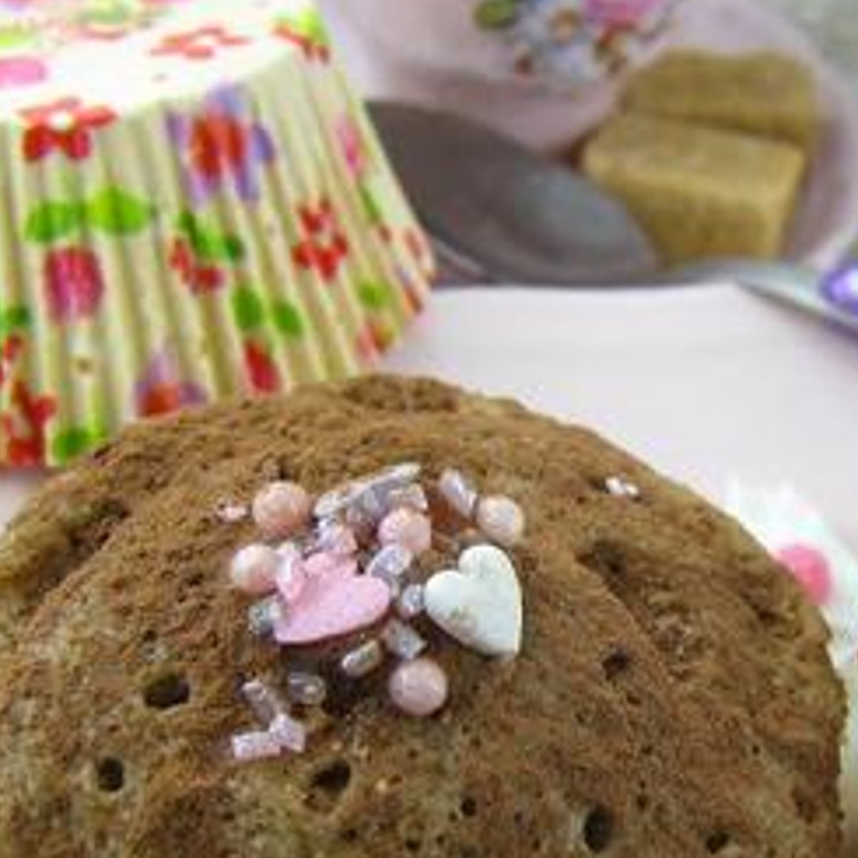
Has the brown sugar cube located at (x=698, y=187) got more than 70 cm of space between it and the camera?
1: Yes
2: No
Answer: 2: No
i need the depth for the spoon bowl
1: 16.2 cm
2: 30.9 cm
Answer: 2: 30.9 cm
What's the depth of point (x=845, y=495) in this frame?
1: 76.9 cm
2: 46.0 cm
3: 128.7 cm
4: 27.5 cm
Answer: 4: 27.5 cm
Distance between the brown sugar cube located at (x=698, y=187) and point (x=218, y=569) please
1: 16.5 cm
2: 8.0 cm
3: 11.5 cm
4: 23.8 cm
Answer: 3: 11.5 cm
Looking at this photo, what's the depth of point (x=218, y=569)?
1: 21.1 cm
2: 44.9 cm
Answer: 1: 21.1 cm
